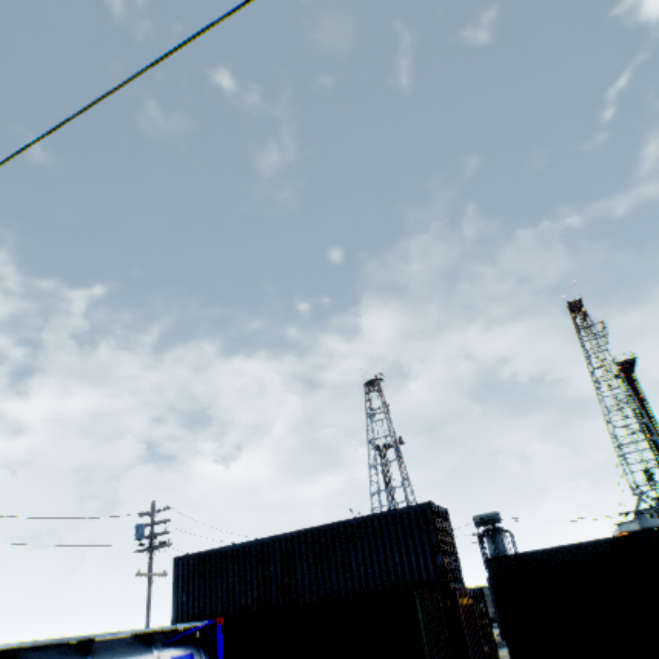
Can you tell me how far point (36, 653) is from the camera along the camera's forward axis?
8288 millimetres

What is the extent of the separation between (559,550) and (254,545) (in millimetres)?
17811

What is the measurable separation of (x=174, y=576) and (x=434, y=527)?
1204 cm

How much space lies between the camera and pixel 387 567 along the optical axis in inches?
695

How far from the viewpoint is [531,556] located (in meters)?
5.11

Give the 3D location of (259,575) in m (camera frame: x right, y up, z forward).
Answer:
(-2.86, -10.60, 19.66)

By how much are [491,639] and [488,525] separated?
14.7m

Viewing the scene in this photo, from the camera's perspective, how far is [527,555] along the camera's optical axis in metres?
5.13

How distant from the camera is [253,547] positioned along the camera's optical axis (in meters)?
20.3

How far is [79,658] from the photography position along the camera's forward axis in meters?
8.68

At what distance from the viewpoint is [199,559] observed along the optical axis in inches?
835

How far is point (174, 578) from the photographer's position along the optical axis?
837 inches

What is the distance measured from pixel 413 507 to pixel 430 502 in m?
0.69

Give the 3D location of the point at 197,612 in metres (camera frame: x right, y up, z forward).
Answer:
(-5.54, -12.45, 20.12)

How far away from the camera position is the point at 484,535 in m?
33.3

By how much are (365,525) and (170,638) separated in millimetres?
9417

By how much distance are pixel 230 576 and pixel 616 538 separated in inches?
748

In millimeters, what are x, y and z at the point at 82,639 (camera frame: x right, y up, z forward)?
(-4691, -6127, 9052)
